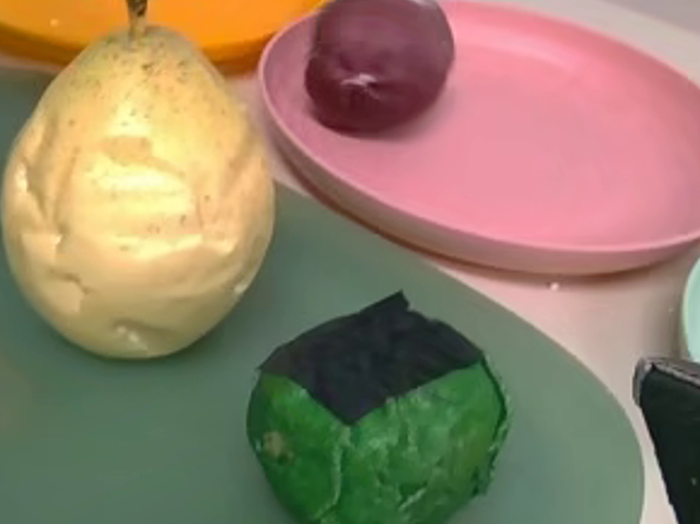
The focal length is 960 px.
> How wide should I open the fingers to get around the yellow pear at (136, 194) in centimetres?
about 7 cm
